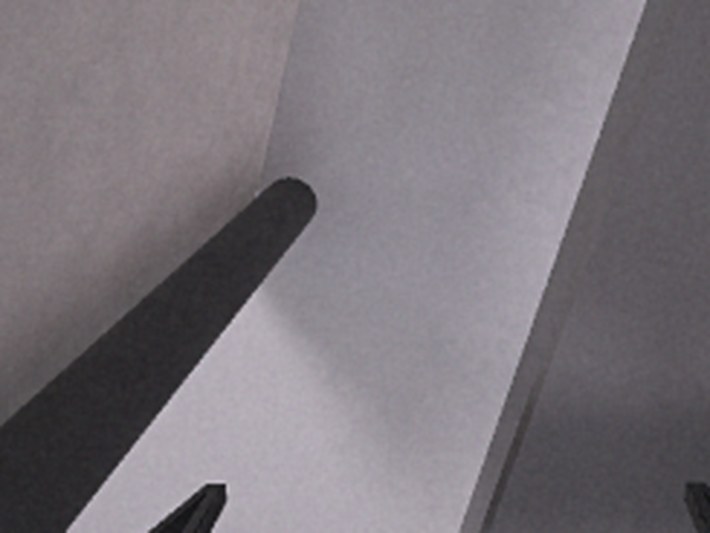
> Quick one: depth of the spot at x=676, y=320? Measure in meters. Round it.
0.16 meters
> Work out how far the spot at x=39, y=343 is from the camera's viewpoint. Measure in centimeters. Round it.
67 centimeters
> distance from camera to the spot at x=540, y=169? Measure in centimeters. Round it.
108 centimeters
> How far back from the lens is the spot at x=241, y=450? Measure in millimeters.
1419 millimeters
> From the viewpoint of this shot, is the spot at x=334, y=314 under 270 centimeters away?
yes
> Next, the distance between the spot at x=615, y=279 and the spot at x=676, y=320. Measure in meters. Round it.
0.02 meters
